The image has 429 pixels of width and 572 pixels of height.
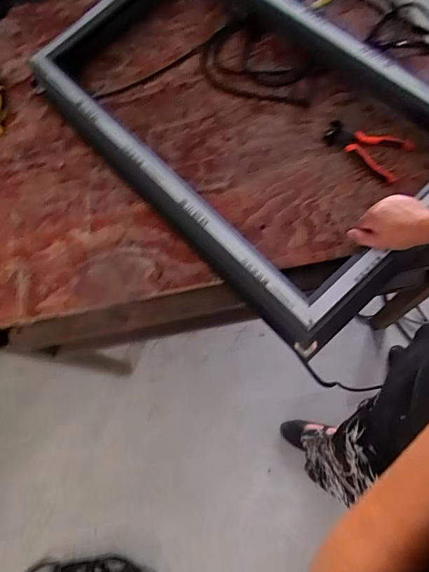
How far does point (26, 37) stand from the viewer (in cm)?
103.4

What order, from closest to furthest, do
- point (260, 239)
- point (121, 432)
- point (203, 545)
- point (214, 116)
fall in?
point (260, 239), point (214, 116), point (203, 545), point (121, 432)

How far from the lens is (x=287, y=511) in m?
1.27

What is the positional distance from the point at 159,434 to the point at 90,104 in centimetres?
110.7

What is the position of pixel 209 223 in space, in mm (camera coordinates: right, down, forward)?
(-8, -111, 690)

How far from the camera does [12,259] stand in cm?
82.1

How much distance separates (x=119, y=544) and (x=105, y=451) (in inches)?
11.63

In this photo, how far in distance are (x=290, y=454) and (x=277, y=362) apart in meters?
0.31

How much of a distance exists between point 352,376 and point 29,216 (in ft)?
3.60

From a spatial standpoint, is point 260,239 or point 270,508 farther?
point 270,508

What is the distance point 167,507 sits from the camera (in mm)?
1339

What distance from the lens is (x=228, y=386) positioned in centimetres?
141.7

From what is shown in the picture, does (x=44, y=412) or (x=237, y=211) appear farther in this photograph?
(x=44, y=412)

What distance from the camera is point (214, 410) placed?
1.41 metres

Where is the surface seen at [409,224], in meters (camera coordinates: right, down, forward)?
(0.294, -0.092, 0.588)

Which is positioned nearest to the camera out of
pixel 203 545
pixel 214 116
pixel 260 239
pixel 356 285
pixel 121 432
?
pixel 356 285

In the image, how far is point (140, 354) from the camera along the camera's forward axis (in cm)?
141.6

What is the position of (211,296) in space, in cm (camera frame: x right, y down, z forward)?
(-0.6, 2.1, 76.2)

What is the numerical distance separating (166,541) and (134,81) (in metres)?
1.39

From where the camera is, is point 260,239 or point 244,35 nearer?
point 260,239

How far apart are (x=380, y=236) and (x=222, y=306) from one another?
0.31 meters

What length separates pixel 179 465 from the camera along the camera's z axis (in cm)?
139.1

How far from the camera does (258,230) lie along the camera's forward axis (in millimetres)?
766
